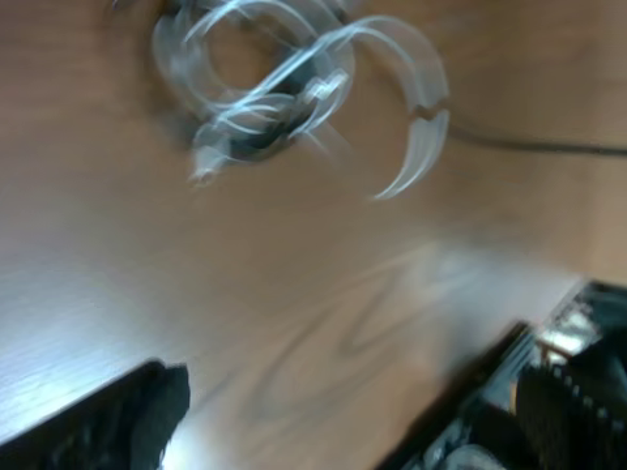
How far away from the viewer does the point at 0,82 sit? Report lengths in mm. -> approx. 207 mm
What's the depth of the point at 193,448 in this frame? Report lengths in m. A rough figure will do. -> approx. 0.30 m
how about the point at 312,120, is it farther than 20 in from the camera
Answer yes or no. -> no
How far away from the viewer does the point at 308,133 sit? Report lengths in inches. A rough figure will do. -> approx. 13 in
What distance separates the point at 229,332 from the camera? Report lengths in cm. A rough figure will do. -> approx. 30 cm
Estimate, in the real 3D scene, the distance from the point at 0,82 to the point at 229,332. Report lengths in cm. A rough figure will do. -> approx. 19 cm
